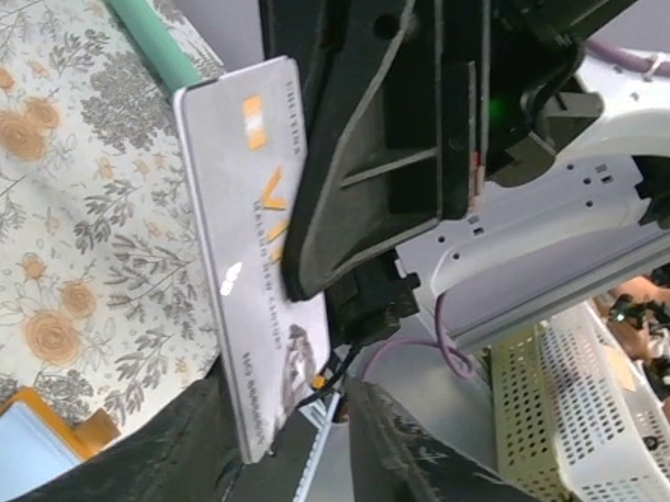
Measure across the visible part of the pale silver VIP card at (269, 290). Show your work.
Real span ≈ 8.4 cm
Edges: (233, 73), (290, 415)
Span in pixels = √((290 - 233)² + (415 - 73)²) = 347 px
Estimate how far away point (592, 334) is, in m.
0.87
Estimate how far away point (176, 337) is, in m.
0.53
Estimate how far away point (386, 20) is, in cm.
18.1
